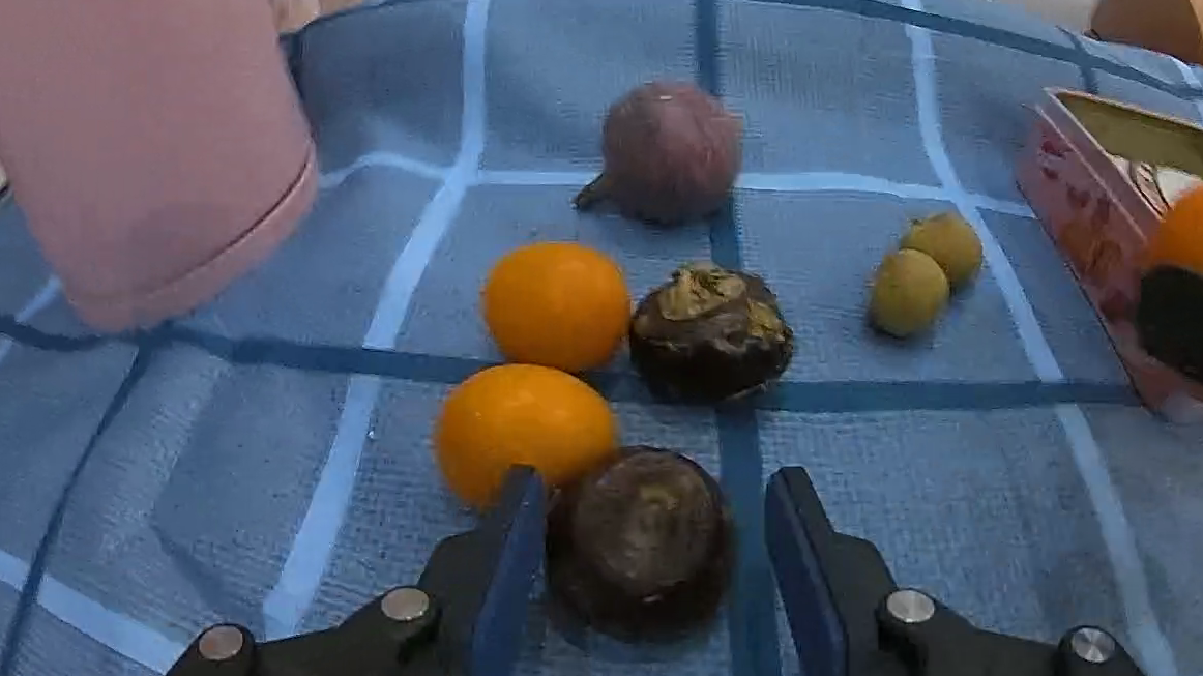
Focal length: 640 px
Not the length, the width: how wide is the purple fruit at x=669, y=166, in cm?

about 4.8 centimeters

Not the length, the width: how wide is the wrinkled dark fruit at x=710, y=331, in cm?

about 4.0 centimeters

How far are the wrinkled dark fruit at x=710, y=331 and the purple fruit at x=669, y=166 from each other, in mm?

about 67 millimeters

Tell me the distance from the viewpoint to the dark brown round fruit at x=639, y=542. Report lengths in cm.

about 11.7 centimeters

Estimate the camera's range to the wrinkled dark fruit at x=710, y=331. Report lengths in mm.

about 157 millimeters

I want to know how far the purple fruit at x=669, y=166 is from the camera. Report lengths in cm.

about 19.9 centimeters

